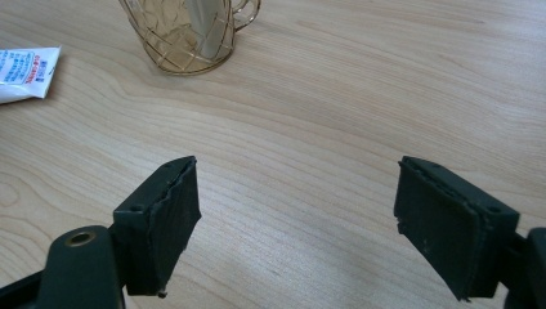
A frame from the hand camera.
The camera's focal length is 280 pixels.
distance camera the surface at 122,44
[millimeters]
239 mm
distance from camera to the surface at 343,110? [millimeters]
185 mm
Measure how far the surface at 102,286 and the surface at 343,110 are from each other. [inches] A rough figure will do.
6 in
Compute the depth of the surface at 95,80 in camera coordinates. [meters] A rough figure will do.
0.21 m
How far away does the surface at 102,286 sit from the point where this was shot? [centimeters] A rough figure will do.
5 cm
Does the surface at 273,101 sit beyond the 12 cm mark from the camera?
yes
